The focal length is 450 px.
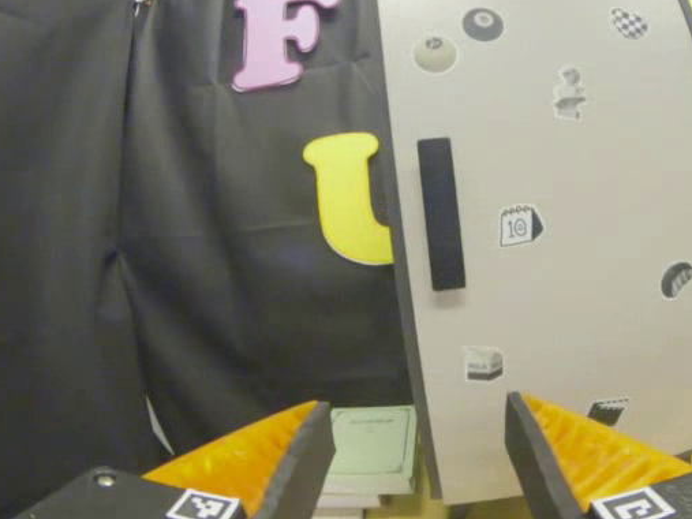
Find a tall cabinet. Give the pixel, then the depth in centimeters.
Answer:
(564, 197), 41.0 centimeters

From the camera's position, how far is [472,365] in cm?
46.4

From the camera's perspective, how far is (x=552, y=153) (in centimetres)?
40.7

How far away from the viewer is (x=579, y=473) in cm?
9.0

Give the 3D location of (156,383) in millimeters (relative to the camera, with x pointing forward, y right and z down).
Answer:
(1094, -532, 404)

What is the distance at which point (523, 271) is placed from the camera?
434 millimetres

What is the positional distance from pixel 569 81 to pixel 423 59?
168 millimetres

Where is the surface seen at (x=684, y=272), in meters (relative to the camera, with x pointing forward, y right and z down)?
(0.378, 0.369, 0.034)

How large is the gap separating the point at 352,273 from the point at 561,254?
57.4 centimetres

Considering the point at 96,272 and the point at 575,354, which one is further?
the point at 96,272

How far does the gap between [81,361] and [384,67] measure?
3.209 ft

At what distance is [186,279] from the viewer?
3.399 ft

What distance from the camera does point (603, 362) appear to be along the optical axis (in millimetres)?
419

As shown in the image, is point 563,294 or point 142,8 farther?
point 142,8

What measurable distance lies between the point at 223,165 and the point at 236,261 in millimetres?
262

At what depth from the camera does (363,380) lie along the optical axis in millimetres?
992

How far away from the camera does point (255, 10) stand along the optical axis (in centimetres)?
100.2

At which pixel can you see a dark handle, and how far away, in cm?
(440, 215), 44.0 cm
